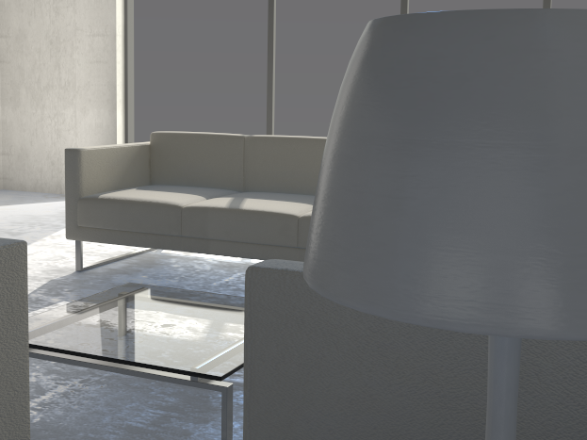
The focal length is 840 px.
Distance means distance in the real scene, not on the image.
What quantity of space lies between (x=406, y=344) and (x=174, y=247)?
103 inches

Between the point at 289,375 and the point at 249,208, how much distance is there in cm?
230

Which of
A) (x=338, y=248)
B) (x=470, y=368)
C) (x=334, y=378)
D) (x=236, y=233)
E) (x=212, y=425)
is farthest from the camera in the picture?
(x=236, y=233)

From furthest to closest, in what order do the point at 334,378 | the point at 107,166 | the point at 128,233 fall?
the point at 107,166 > the point at 128,233 > the point at 334,378

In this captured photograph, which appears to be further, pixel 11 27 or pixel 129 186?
pixel 11 27

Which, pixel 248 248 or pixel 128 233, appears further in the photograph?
pixel 128 233

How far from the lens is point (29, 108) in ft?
22.9

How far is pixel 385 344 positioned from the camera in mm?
1265

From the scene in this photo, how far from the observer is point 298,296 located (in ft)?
4.31

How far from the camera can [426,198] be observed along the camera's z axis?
0.57 meters

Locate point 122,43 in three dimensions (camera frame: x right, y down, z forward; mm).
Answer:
(-1370, -1415, 6648)

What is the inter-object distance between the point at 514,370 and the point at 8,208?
230 inches

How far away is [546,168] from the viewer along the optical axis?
541 millimetres

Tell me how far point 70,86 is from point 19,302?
5.59 meters

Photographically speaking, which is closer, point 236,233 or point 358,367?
point 358,367

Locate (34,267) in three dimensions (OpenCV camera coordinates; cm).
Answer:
(-127, 23, 411)

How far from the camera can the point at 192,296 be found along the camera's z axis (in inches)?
110

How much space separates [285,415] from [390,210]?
83cm

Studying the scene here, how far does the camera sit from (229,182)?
429cm

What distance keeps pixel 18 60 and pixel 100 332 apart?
5.21 meters

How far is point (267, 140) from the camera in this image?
13.7 feet

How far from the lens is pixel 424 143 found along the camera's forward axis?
22.5 inches

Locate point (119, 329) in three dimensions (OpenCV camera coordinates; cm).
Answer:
(-50, 31, 240)
